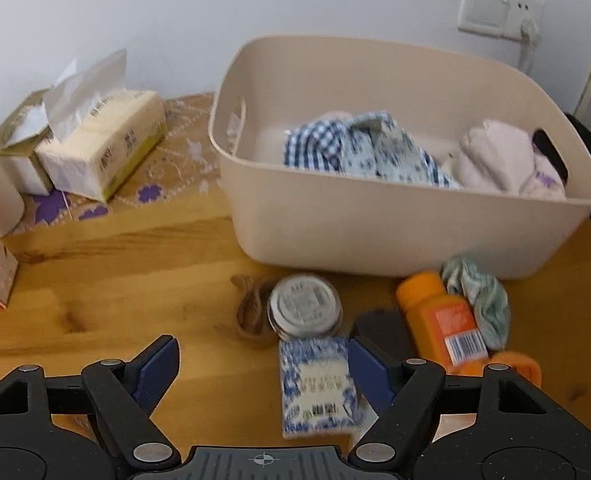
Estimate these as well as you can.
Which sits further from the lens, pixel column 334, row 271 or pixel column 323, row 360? Pixel column 334, row 271
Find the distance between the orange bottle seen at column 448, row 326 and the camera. About 0.219 m
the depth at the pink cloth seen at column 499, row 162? About 0.262 m
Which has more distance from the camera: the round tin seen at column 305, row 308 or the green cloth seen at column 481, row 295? The round tin
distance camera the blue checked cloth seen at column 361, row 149 About 0.229 m
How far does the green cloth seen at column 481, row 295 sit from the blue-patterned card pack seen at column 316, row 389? About 0.121 m
